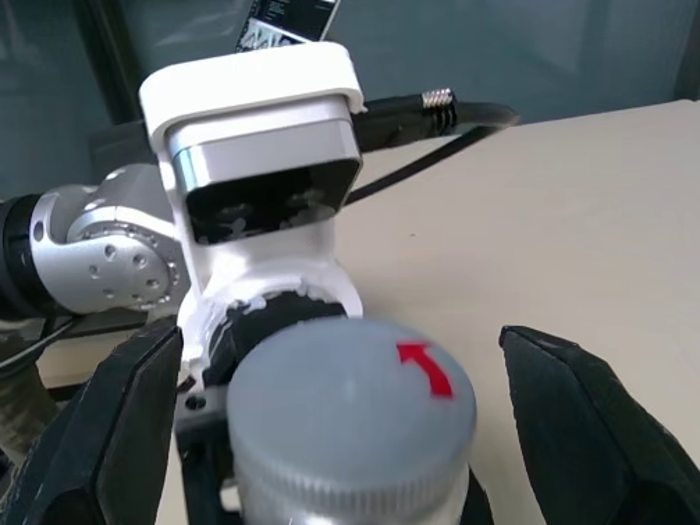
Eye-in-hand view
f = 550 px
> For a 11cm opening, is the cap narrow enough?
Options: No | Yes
Yes
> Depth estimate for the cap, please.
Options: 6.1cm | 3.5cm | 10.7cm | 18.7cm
10.7cm
